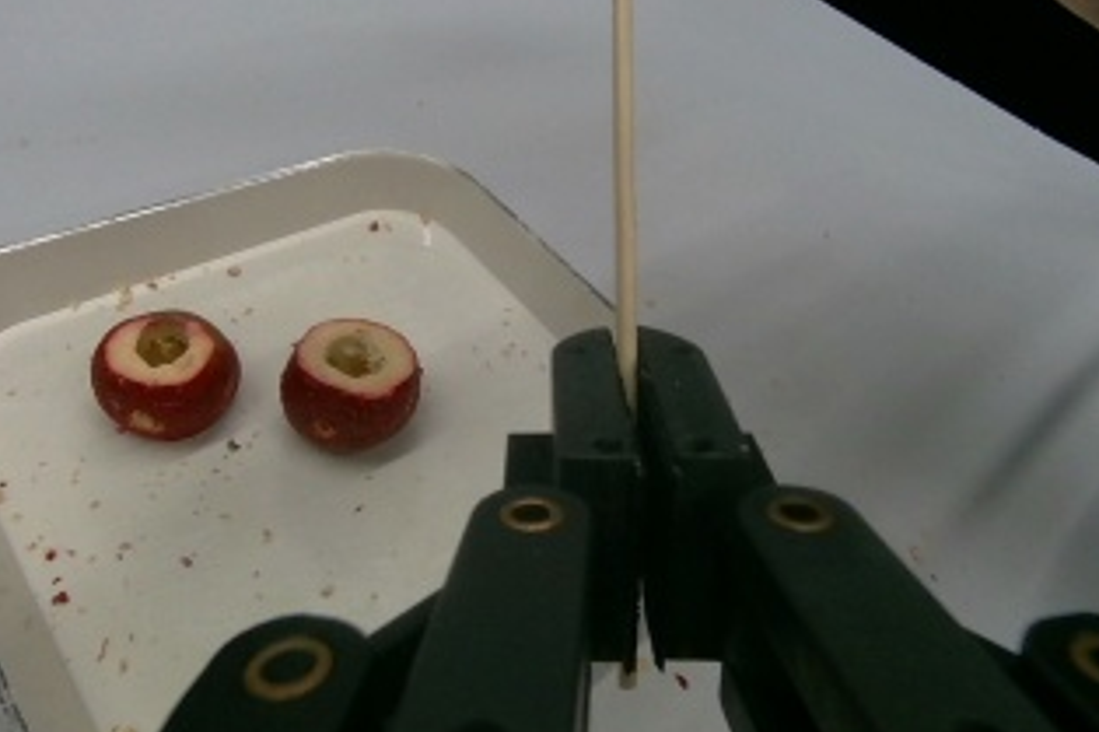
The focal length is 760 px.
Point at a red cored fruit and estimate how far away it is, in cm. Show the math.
Location: (162, 369)
Opposite edges: (166, 313), (166, 439)
Apparent size = 439 − 313 = 126 px
Physical size ≈ 2.8 cm
Distance = focal length × physical size ÷ apparent size = 760 × 2.8 ÷ 126 = 16.9 cm
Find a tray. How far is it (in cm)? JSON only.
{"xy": [127, 544], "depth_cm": 15.2}
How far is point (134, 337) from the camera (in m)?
0.163
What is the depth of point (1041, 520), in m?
0.213
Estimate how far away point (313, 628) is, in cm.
6.1
